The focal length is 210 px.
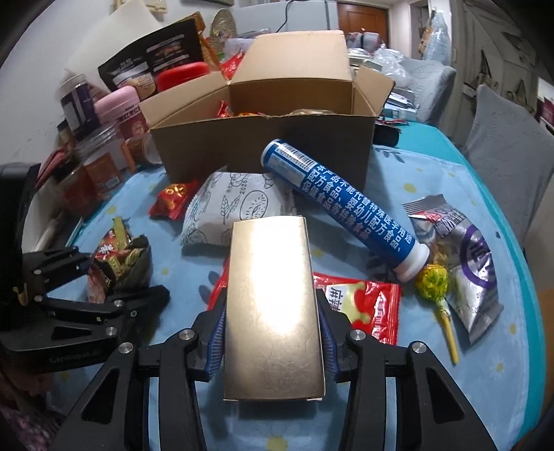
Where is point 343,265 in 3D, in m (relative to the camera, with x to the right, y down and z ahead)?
(0.055, 0.022, 0.157)

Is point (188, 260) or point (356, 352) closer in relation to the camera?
point (356, 352)

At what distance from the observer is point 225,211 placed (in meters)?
0.16

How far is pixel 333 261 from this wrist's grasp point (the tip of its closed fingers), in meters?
0.06

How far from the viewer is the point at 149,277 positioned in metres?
0.14

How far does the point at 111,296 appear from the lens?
109mm

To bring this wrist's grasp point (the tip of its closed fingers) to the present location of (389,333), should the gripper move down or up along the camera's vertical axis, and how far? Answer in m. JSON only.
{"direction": "down", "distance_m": 0.025}

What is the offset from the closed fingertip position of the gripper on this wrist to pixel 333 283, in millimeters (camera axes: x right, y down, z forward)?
(40, -5, 10)

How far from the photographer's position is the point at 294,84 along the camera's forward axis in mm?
311

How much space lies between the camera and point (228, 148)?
0.610 ft

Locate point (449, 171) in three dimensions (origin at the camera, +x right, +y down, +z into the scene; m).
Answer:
(0.268, -0.099, 0.228)

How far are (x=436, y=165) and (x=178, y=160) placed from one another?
356 millimetres

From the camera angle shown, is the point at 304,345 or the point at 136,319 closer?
the point at 304,345

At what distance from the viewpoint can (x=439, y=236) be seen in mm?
125

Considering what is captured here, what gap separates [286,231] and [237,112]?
14.70 inches

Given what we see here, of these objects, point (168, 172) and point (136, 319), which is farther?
point (168, 172)

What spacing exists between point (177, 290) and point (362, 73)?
358 millimetres

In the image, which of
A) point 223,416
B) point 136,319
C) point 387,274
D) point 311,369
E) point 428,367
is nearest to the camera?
point 428,367

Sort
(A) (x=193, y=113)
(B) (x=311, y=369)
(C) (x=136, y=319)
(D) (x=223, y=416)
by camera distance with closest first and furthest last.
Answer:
(B) (x=311, y=369), (D) (x=223, y=416), (C) (x=136, y=319), (A) (x=193, y=113)

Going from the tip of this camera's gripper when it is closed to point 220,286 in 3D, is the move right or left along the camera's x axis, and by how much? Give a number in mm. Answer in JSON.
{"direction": "left", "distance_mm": 40}

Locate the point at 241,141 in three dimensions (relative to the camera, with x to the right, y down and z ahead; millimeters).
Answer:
(-28, -86, 177)

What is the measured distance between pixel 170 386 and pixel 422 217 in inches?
7.09

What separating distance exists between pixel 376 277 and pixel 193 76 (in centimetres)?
38.1

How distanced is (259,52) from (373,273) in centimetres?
48.9

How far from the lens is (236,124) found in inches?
6.40

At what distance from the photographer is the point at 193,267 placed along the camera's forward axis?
0.558ft

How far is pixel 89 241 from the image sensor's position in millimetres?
209
